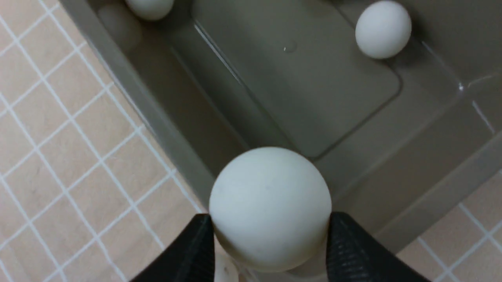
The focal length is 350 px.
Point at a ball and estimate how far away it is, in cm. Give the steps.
Pixel: (271, 198)
Opposite edges: (214, 225), (329, 193)
Size in pixels = √((329 - 214)² + (225 - 193)²) = 119 px
True size ≈ 3.6 cm
Depth = focal length × true size / size in pixels = 350 × 3.6 / 119 = 10.6 cm
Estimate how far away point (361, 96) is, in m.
0.271
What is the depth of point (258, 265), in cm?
10.5
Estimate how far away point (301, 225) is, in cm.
9.9
